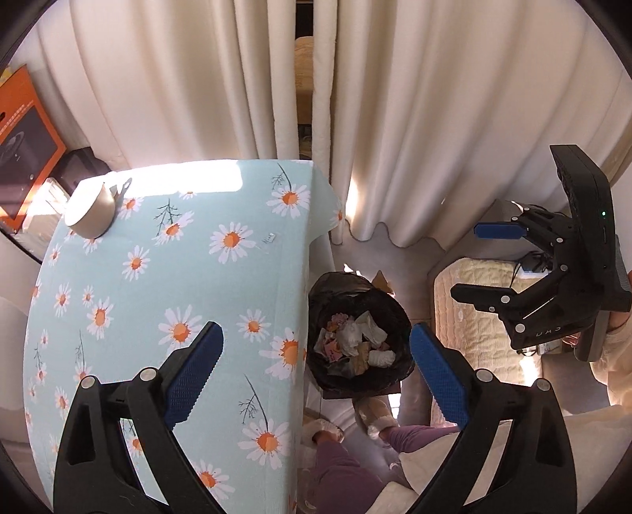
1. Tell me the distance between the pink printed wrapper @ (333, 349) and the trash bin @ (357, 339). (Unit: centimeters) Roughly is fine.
Somewhere around 7 cm.
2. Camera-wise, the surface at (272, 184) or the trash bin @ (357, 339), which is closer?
The surface at (272, 184), I think.
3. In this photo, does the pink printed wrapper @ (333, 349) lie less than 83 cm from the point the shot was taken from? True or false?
True
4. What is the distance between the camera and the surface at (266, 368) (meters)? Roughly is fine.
Roughly 0.23 m from the viewpoint.
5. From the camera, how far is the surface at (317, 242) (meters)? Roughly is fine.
0.55 m or so.
